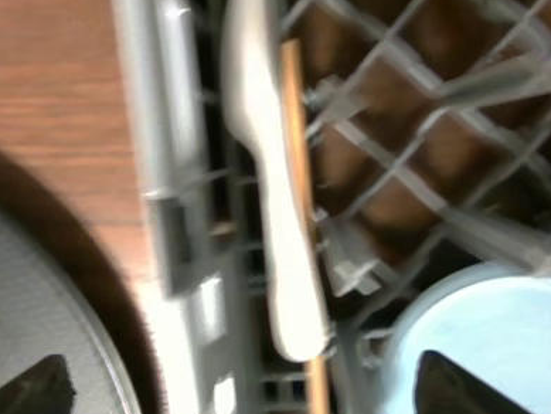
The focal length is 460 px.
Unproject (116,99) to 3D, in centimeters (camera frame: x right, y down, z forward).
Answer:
(-7.9, -5.3, 22.6)

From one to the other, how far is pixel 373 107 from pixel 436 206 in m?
0.054

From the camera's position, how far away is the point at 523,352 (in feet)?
0.474

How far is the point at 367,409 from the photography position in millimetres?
154

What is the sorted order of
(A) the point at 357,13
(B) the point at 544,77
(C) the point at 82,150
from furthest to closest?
(C) the point at 82,150 > (A) the point at 357,13 > (B) the point at 544,77

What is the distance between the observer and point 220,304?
16.5cm

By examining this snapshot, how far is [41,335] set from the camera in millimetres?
240

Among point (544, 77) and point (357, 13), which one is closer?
point (544, 77)

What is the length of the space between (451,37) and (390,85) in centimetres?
3.2

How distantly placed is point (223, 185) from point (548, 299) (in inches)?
5.17

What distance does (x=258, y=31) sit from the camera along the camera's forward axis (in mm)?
193

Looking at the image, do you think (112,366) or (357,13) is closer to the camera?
(357,13)

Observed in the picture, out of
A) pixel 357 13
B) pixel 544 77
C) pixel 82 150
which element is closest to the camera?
pixel 544 77

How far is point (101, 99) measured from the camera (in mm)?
226

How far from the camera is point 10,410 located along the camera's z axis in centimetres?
6.7

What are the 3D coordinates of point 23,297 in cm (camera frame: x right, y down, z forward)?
(-13.6, 4.9, 23.7)

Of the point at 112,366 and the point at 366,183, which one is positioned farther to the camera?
the point at 112,366

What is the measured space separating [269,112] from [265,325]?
105 millimetres

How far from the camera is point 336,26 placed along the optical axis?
8.26 inches

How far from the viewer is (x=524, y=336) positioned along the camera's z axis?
0.146 m

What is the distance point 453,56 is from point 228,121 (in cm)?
10.3

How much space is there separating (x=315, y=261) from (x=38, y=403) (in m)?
0.147

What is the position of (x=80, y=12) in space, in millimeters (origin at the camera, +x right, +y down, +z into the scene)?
(-96, -95, 221)
